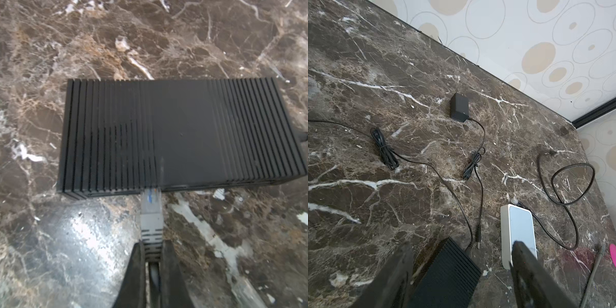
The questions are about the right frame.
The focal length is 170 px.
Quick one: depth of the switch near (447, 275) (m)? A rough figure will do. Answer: 0.23
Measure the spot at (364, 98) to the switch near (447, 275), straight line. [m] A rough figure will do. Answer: 0.28
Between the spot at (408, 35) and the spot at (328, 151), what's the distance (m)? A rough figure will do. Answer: 0.31
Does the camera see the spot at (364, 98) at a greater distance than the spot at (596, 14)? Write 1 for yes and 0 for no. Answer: 0
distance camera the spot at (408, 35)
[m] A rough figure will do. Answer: 0.40
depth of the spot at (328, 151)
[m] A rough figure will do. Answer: 0.23
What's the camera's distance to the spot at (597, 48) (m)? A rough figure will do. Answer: 0.54
